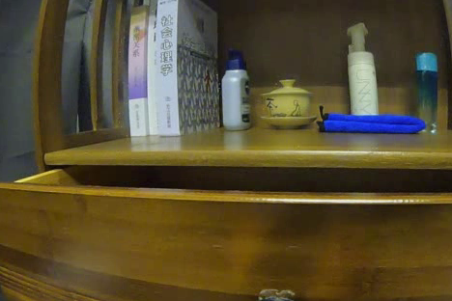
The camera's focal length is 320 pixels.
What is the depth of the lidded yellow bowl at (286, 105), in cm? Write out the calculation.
Physical size ≈ 7.1 cm
Edges: (263, 103), (311, 103)
Apparent size = 311 − 263 = 48 px
Depth = focal length × physical size / apparent size = 320 × 7.1 / 48 = 47.3 cm
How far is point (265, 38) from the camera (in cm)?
53.8
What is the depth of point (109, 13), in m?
0.375
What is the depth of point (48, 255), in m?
0.190
